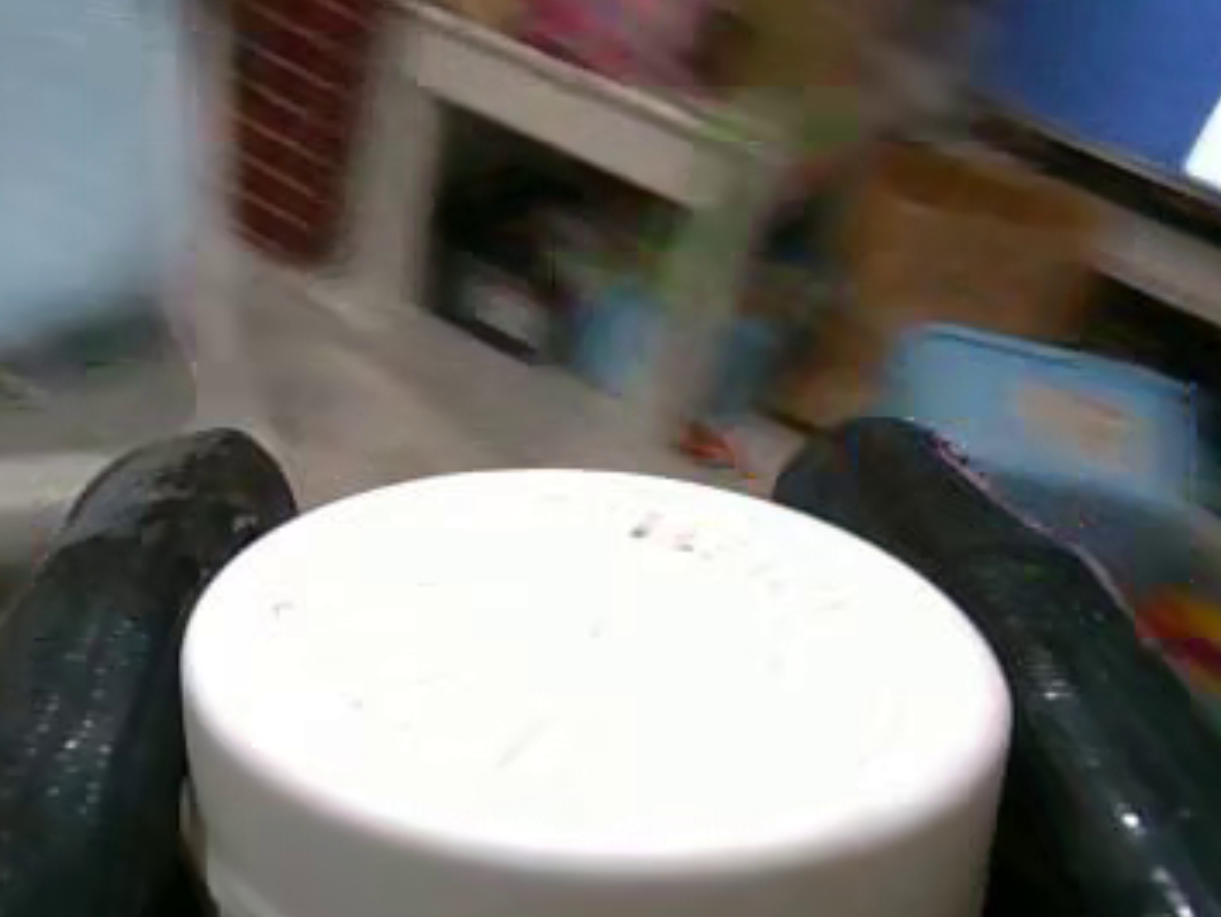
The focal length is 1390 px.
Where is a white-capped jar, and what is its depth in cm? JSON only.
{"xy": [598, 777], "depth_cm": 5.6}
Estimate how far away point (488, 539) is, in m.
0.073
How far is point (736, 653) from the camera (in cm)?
6.4
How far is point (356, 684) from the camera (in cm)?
6.2
